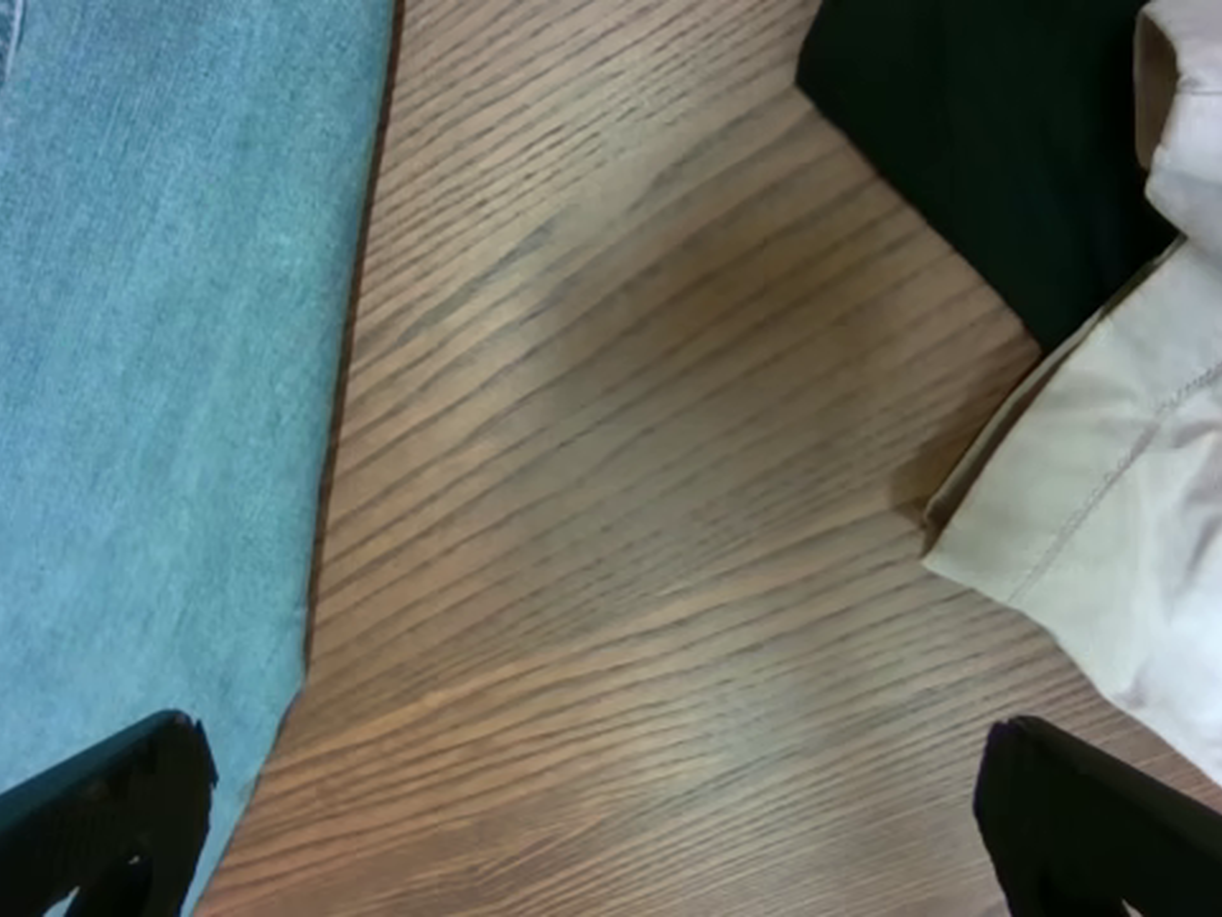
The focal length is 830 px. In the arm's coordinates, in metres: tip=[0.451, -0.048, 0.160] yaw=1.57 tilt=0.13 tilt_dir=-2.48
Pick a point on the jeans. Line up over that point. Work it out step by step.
Jeans: pixel (77, 164)
Spot straight below the gripper: (640, 396)
Error right in the image ~ -0.168 m
Error up in the image ~ 0.067 m
Image right, in the arm's axes = (cos(yaw), sin(yaw)) = (cos(1.57), sin(1.57)) = (0.001, 1.000)
Image up, in the arm's axes = (-sin(yaw), cos(yaw)) = (-1.000, 0.001)
Move = error right * image right + error up * image up = -0.168 * (0.001, 1.000) + 0.067 * (-1.000, 0.001) = (-0.067, -0.168) m
Goal = tip + move = (0.451, -0.048) + (-0.067, -0.168) = (0.384, -0.216) m
Distance to move = sqrt((-0.067)**2 + (-0.168)**2) = 0.181 m
Lined up to begin with (within 0.02 m)? 0.181 >= 0.02, so no
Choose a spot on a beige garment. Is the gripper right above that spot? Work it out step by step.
Beige garment: pixel (1187, 513)
Spot straight below the gripper: (640, 396)
Error right in the image ~ 0.147 m
Error up in the image ~ -0.022 m
Image right, in the arm's axes = (cos(yaw), sin(yaw)) = (cos(1.57), sin(1.57)) = (0.001, 1.000)
Image up, in the arm's axes = (-sin(yaw), cos(yaw)) = (-1.000, 0.001)
Move = error right * image right + error up * image up = 0.147 * (0.001, 1.000) + (-0.022) * (-1.000, 0.001) = (0.022, 0.147) m
Goal = tip + move = (0.451, -0.048) + (0.022, 0.147) = (0.473, 0.099) m
Distance to move = sqrt(0.022**2 + 0.147**2) = 0.149 m
Lined up (within 0.02 m)? 0.149 >= 0.02, so no
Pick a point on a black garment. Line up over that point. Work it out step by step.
Black garment: pixel (971, 87)
Spot straight below the gripper: (640, 396)
Error right in the image ~ 0.081 m
Error up in the image ~ 0.084 m
Image right, in the arm's axes = (cos(yaw), sin(yaw)) = (cos(1.57), sin(1.57)) = (0.001, 1.000)
Image up, in the arm's axes = (-sin(yaw), cos(yaw)) = (-1.000, 0.001)
Move = error right * image right + error up * image up = 0.081 * (0.001, 1.000) + 0.084 * (-1.000, 0.001) = (-0.084, 0.081) m
Goal = tip + move = (0.451, -0.048) + (-0.084, 0.081) = (0.367, 0.033) m
Distance to move = sqrt((-0.084)**2 + 0.081**2) = 0.117 m
Lined up to begin with (within 0.02 m)? 0.117 >= 0.02, so no
